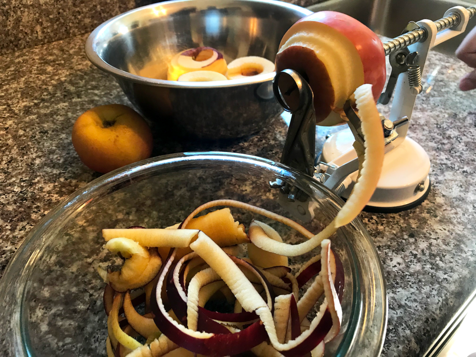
### Estimate the distance from the camera to the white plastic base of peeler at pixel (393, 175). Measure in metres.
0.386 m

### Tell me the distance between the camera and the metal bracket at pixel (299, 120). Measure in metres.
0.301 m

### Camera distance of the coil spring at pixel (415, 77), in metres?
0.361 m

### Find the depth of the whole yellow apple at pixel (111, 137). Measure in metres.
0.390 m

### 0.7 m: is the spot at pixel (117, 52) farther than that from the camera?
no

